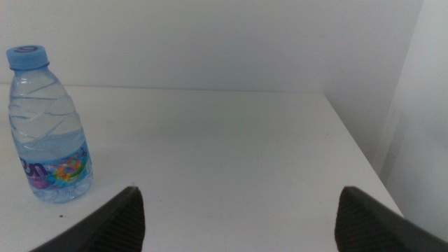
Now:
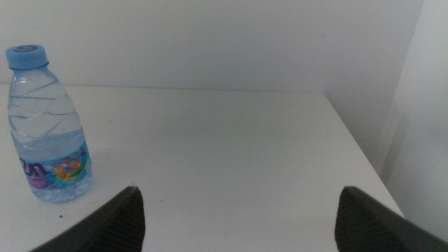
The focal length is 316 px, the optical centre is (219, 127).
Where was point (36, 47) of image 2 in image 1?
[37, 48]
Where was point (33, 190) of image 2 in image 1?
[34, 190]
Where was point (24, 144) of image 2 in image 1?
[24, 144]
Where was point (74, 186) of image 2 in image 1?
[74, 186]
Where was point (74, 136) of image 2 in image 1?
[74, 136]
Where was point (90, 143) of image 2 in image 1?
[90, 143]
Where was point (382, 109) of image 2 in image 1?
[382, 109]
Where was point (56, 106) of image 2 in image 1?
[56, 106]
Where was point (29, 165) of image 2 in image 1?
[30, 165]
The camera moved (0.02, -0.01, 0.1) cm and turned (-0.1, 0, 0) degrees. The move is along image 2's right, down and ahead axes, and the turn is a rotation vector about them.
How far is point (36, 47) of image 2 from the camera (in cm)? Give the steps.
Same point in image 1: (37, 48)
Lens distortion: small
Corrected for the turn = (37, 48) rotated by (0.1, 0, 0) degrees = (37, 47)
Disparity in x = 37 − 36 = 1 px, too small to triangulate
Depth by eye ≈ 29.4 cm
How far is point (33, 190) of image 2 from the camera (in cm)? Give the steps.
Same point in image 1: (34, 190)
Lens distortion: small
Corrected for the turn = (34, 190) rotated by (0.1, 0, 0) degrees = (34, 189)
Disparity in x = 34 − 33 = 1 px, too small to triangulate
Depth by eye ≈ 33.8 cm
